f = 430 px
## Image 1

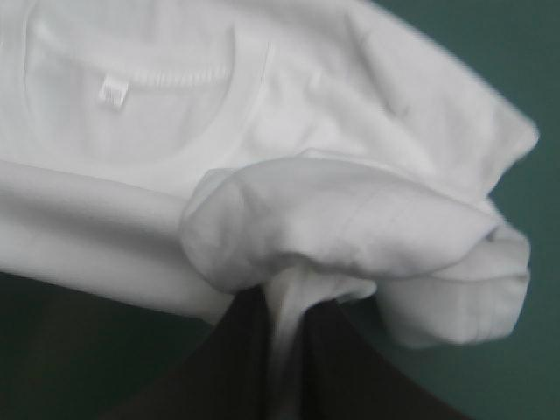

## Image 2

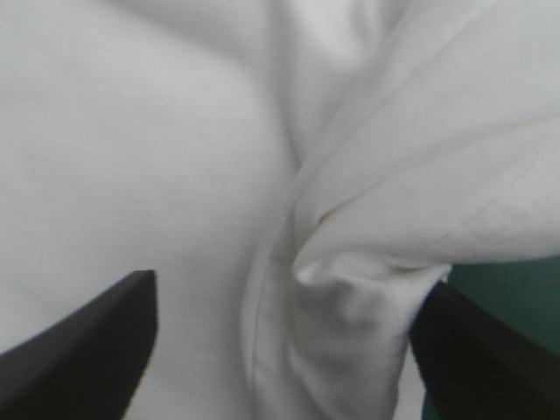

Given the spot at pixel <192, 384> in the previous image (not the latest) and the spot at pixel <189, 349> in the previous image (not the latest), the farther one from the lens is the spot at pixel <189, 349> in the previous image (not the latest).
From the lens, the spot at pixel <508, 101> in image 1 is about 25.0 centimeters away.
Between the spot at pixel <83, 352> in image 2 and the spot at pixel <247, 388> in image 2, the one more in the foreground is the spot at pixel <83, 352> in image 2.
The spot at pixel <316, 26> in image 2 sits 13.2 centimeters from the camera.
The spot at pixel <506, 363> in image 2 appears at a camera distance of 7.7 centimeters.
